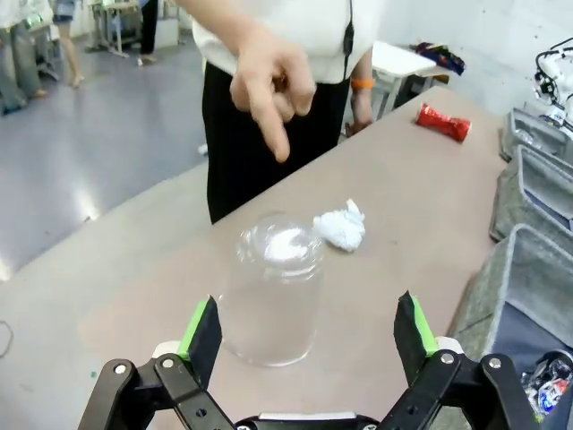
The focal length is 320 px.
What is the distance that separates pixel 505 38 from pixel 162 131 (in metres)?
3.366

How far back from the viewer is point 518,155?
479 millimetres

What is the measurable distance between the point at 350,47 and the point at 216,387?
1.814ft

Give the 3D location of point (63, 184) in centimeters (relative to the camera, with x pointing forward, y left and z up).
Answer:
(159.1, 134.9, 21.2)

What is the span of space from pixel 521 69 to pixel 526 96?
11.48 inches

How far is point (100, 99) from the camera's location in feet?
7.970

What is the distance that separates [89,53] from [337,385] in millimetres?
4974

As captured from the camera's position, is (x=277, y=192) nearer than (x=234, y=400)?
No

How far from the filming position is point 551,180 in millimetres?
519

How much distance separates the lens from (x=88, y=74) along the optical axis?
2.871 metres

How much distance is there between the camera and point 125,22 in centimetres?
313.5

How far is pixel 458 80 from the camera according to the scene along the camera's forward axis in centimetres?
303.0

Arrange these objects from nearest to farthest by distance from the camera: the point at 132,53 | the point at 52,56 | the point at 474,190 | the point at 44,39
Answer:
the point at 474,190
the point at 44,39
the point at 52,56
the point at 132,53

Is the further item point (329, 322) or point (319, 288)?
point (319, 288)

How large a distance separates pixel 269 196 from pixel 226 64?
0.292 metres

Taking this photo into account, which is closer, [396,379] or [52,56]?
[396,379]

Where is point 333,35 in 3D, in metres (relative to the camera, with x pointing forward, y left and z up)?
(0.487, -0.074, 0.313)

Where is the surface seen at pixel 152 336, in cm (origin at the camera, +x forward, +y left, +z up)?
(24.8, 11.7, -10.0)

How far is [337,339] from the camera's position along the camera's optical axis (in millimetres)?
276

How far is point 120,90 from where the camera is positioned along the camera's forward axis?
2.605 m

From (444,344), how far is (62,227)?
5.720 feet

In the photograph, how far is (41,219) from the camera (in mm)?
1374

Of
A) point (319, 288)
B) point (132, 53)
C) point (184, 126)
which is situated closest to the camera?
point (319, 288)
